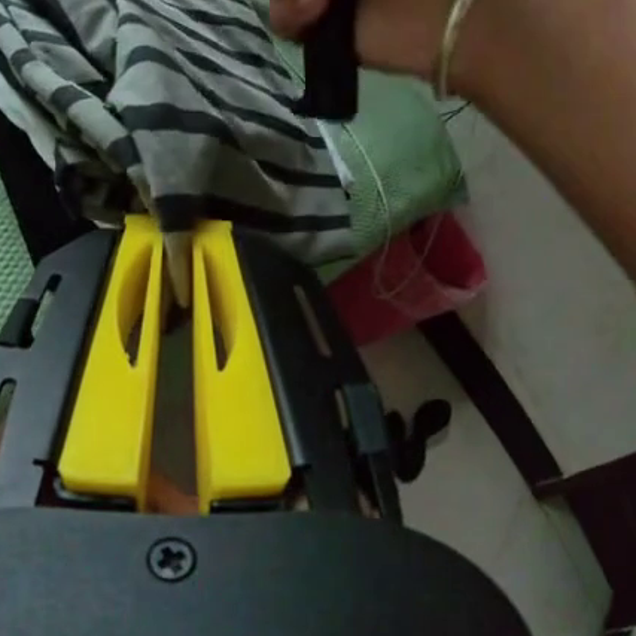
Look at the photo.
Depth of point (x=265, y=602) from the viewer? Answer: 0.05 m
What is the depth value of point (x=379, y=280)? Answer: 1.01 m
Point (x=522, y=304) further away than point (x=455, y=347)? Answer: no
how far apart point (x=440, y=529) and point (x=6, y=228) Answer: 1.34 m
Point (x=507, y=432) closer than 3 m to the lens? Answer: yes
